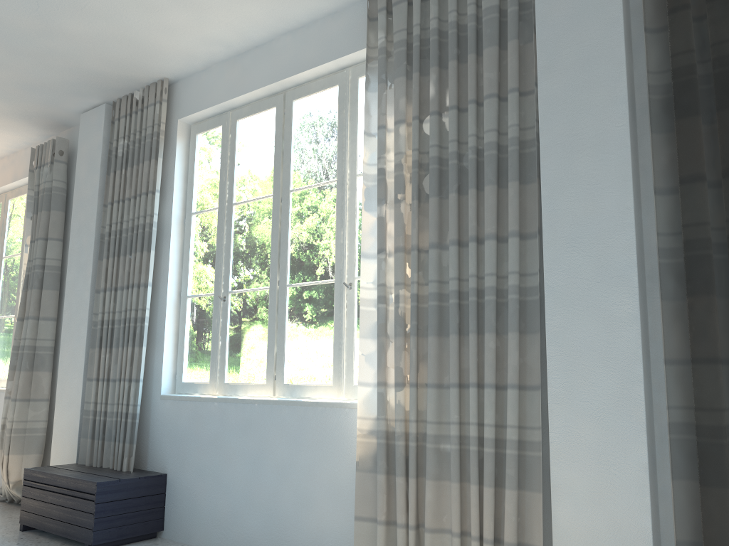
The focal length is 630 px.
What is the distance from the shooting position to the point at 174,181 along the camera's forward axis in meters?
4.57

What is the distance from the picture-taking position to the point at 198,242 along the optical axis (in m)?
4.47

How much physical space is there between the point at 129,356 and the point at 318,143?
200 centimetres

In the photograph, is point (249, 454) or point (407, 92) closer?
point (407, 92)

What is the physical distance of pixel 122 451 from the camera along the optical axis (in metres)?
4.34

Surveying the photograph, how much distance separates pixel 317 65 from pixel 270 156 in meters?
0.67

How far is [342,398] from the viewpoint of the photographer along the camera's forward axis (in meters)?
3.49

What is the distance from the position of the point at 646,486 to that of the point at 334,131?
255 centimetres

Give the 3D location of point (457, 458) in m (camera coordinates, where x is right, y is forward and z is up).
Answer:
(0.41, 2.80, -0.79)

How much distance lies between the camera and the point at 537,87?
285 centimetres

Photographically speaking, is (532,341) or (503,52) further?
(503,52)

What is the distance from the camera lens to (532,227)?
281cm

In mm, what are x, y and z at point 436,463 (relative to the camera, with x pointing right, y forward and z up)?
(331, 2889, -835)

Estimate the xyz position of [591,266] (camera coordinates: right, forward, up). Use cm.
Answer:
(92, 255, 6)

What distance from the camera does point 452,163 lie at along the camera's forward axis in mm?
3046

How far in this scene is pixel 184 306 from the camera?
4469 mm

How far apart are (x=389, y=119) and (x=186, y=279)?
6.50 feet

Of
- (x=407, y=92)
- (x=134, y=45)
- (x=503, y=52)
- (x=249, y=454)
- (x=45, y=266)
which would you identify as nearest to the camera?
(x=503, y=52)

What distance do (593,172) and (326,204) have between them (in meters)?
1.66

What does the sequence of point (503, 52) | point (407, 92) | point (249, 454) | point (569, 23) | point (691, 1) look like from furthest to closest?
point (249, 454)
point (407, 92)
point (503, 52)
point (569, 23)
point (691, 1)

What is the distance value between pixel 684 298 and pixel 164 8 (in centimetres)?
327

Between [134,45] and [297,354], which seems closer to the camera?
[297,354]

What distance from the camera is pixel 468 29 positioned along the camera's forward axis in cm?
310
